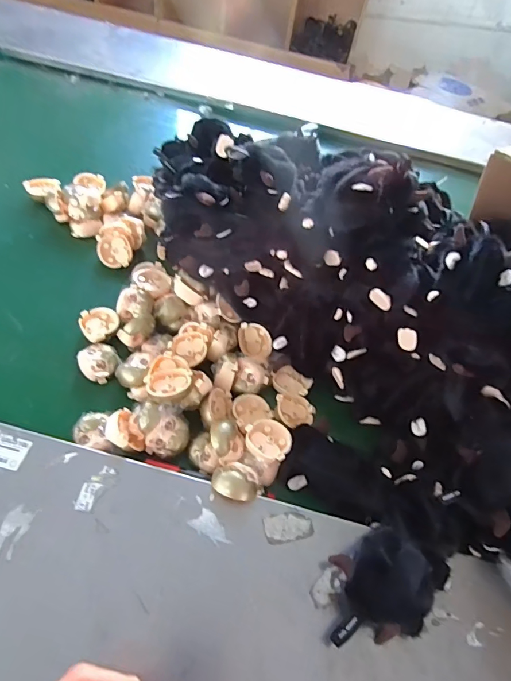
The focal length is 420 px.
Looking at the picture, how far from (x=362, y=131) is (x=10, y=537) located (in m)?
1.136

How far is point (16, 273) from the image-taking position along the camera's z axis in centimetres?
58.5

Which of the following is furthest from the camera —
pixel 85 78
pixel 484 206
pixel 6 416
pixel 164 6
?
pixel 164 6

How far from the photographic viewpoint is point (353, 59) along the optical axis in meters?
2.238

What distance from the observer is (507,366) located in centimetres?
42.6

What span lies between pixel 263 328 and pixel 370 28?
7.529 ft

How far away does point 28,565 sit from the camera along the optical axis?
36.6 centimetres

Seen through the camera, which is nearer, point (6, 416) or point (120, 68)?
point (6, 416)

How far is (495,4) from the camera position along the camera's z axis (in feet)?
6.430

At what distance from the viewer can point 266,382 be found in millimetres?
521

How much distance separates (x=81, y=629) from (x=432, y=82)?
2.167 meters

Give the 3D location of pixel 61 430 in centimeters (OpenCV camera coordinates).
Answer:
(-22.2, 10.3, 48.1)

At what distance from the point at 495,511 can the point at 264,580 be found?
0.229 metres

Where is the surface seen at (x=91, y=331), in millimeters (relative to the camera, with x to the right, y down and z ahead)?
(-209, -12, 535)

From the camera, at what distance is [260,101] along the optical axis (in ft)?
3.420

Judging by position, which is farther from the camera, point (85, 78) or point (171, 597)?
point (85, 78)

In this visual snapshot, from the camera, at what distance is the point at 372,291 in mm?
469

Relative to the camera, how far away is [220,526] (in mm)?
407

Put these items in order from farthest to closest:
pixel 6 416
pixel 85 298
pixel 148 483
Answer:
pixel 85 298 → pixel 6 416 → pixel 148 483

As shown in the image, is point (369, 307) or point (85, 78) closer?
point (369, 307)

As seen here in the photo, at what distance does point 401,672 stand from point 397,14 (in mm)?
2604

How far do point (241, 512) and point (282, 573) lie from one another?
0.066 meters

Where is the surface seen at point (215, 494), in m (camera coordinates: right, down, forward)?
(-0.041, 0.156, 0.424)
